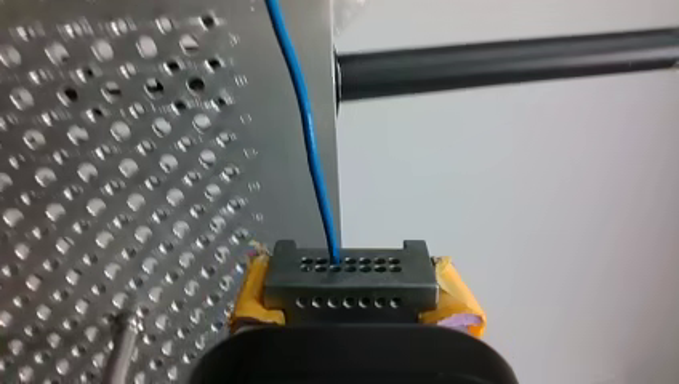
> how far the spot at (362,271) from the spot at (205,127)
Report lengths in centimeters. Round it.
approximately 16 centimetres
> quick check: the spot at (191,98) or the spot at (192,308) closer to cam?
the spot at (191,98)
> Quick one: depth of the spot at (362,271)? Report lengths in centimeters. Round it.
approximately 12 centimetres
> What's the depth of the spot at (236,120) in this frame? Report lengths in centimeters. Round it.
approximately 26 centimetres
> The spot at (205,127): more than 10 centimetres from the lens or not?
yep
